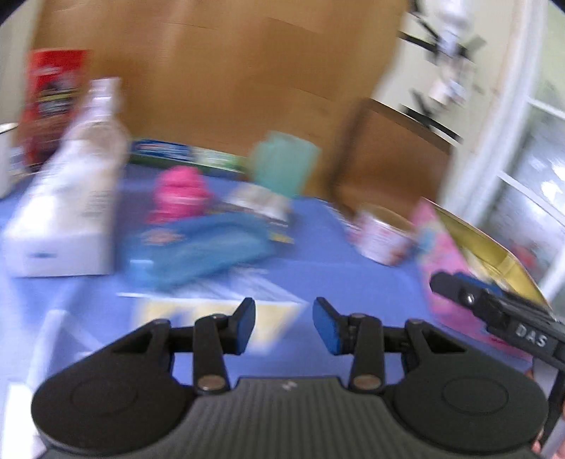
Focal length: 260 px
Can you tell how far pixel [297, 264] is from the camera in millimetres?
285 millimeters.
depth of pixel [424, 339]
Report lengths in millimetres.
77 millimeters.
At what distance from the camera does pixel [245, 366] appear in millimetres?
164 millimeters.
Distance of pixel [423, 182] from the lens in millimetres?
594 millimeters.
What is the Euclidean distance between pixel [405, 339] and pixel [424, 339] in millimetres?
11 millimeters.
